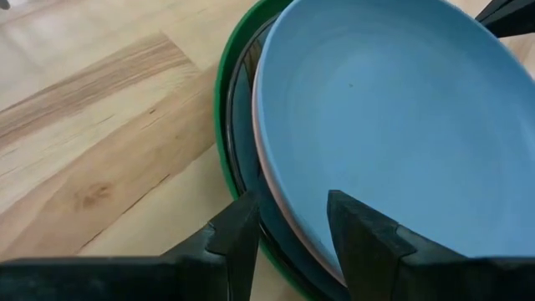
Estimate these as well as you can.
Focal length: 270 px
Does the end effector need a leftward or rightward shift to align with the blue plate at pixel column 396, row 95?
right
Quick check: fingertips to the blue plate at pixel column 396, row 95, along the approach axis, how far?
8.4 centimetres
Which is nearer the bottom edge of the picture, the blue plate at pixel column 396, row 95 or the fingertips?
the fingertips
